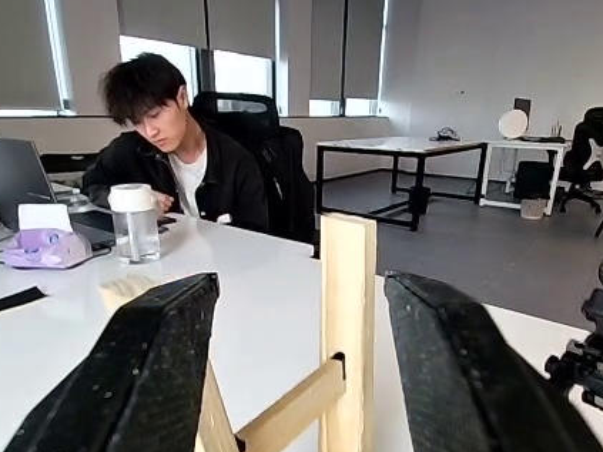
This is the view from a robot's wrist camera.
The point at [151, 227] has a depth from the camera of 31.8 inches.
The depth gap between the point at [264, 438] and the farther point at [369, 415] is 2.5 inches.
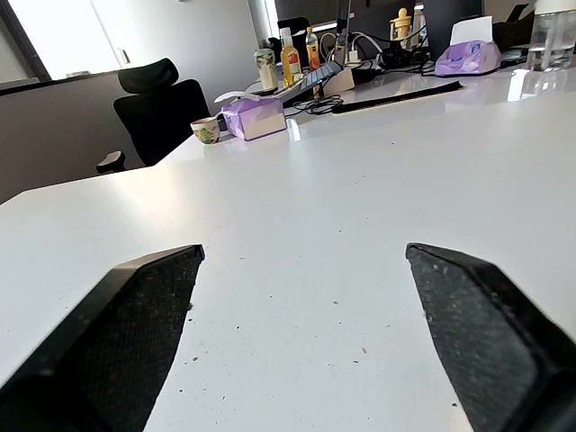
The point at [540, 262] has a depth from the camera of 7.1 inches.
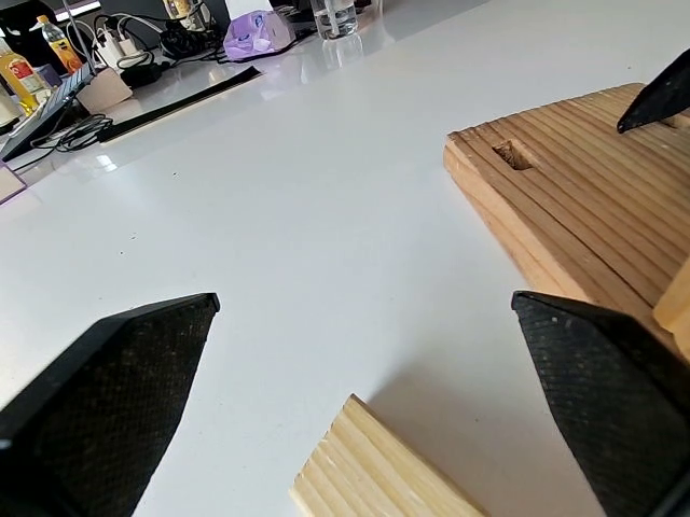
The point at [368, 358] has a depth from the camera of 6.0 inches.
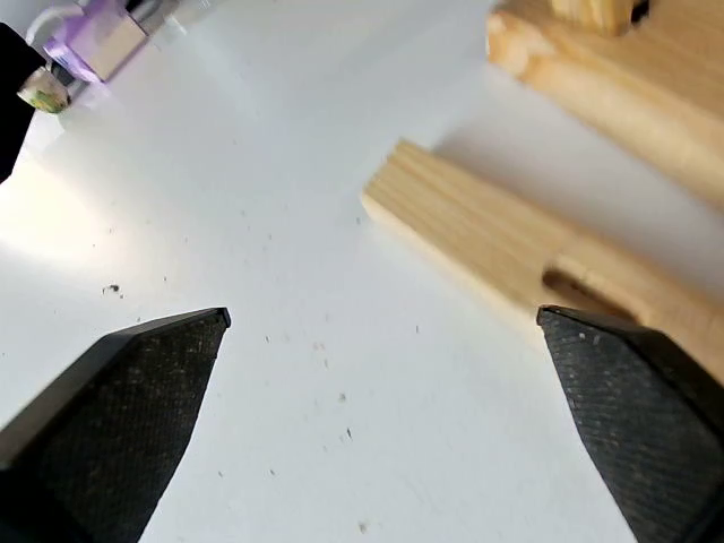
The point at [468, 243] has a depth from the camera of 6.4 inches.
